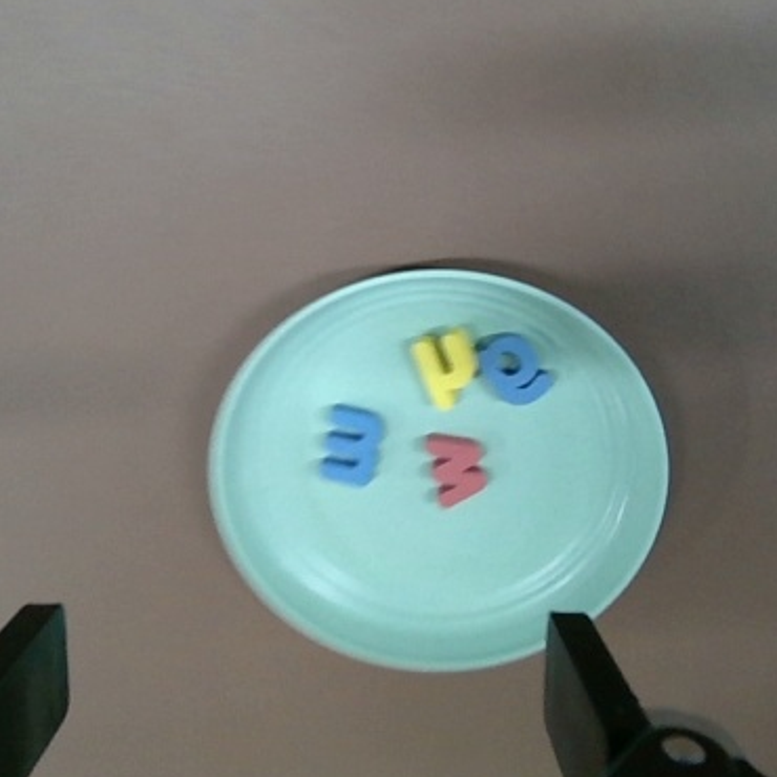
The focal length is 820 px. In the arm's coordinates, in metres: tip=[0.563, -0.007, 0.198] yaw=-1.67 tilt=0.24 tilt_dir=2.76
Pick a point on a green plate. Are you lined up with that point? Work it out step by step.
Green plate: pixel (397, 578)
Going straight down, the gripper lands at: (367, 339)
Offset right in the image: about 0.013 m
Offset up in the image: about -0.123 m
Image right, in the arm's axes = (cos(yaw), sin(yaw)) = (cos(-1.67), sin(-1.67)) = (-0.099, -0.995)
Image up, in the arm's axes = (-sin(yaw), cos(yaw)) = (0.995, -0.099)
Move = offset right * image right + offset up * image up = 0.013 * (-0.099, -0.995) + (-0.123) * (0.995, -0.099) = (-0.124, -0.001) m
New position = tip + move = (0.563, -0.007) + (-0.124, -0.001) = (0.439, -0.008) m
Length of the move = sqrt((-0.124)^2 + (-0.001)^2) = 0.124 m
Lined up (within 0.02 m)? 0.124 >= 0.02, so no
